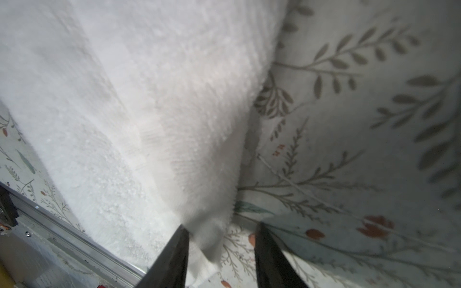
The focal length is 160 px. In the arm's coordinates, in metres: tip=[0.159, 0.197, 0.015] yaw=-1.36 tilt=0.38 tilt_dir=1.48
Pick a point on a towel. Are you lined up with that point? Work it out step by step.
Towel: pixel (132, 82)
Going straight down, the gripper lands at: (223, 226)
Error right in the image ≈ -0.033 m
Error up in the image ≈ 0.079 m
Image right, in the arm's axes = (cos(yaw), sin(yaw)) = (cos(-1.36), sin(-1.36)) = (0.209, -0.978)
Image up, in the arm's axes = (-sin(yaw), cos(yaw)) = (0.978, 0.209)
Move = error right · image right + error up · image up = -0.033 · (0.209, -0.978) + 0.079 · (0.978, 0.209) = (0.070, 0.049) m
New position = tip + move = (0.159, 0.197) + (0.070, 0.049) = (0.229, 0.246) m
Length of the move = √(0.070² + 0.049²) = 0.085 m
Lined up (within 0.02 m)? 0.085 ≥ 0.02, so no
